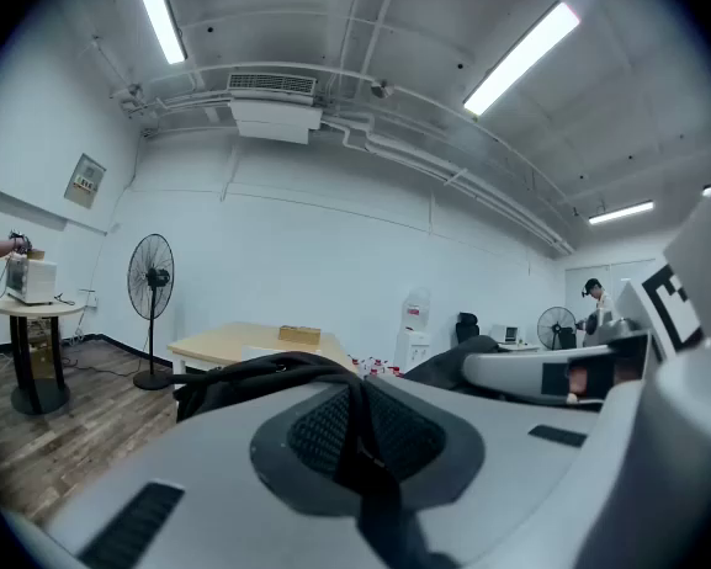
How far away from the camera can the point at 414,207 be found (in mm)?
2360

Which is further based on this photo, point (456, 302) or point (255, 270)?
point (456, 302)

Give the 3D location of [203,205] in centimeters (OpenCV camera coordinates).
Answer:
(-182.7, -94.9, 178.4)

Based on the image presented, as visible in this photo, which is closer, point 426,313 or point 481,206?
point 426,313

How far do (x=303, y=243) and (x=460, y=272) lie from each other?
214.5 centimetres

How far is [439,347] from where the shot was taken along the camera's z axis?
2.303m

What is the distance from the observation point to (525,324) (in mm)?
2766

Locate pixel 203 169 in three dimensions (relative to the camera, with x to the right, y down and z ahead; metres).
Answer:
(-1.968, -1.482, 1.788)

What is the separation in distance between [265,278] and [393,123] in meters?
2.565

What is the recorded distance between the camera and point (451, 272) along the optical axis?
2.417m

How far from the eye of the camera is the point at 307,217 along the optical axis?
6.714ft

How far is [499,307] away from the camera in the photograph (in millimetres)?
2603

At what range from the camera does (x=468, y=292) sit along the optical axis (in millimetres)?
2467

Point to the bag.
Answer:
(250, 379)

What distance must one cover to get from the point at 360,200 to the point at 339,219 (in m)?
0.389

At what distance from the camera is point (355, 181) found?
7.234 feet

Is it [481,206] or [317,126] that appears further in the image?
[481,206]

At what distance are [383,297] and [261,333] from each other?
135.9 centimetres
